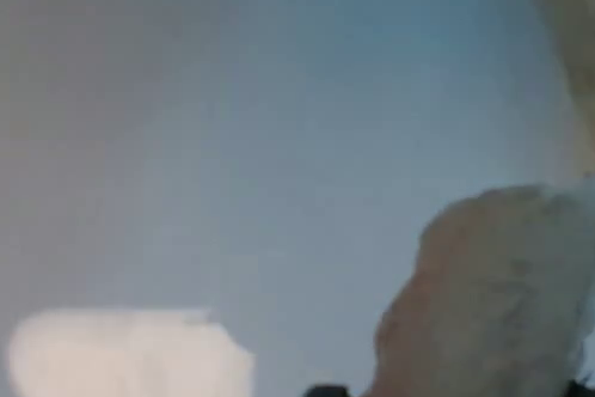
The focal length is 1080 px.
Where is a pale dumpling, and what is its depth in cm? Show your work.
Location: (485, 327)
Edge pixels: (381, 322), (566, 385)
Span in the image = √((566 - 381)² + (385 - 322)²) = 195 px
Real span ≈ 2.0 cm
Depth = focal length · real span / span in the image = 1080 · 2.0 / 195 = 11.1 cm
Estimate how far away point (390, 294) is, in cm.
17.1
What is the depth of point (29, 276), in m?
0.161
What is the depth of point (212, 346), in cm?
16.7
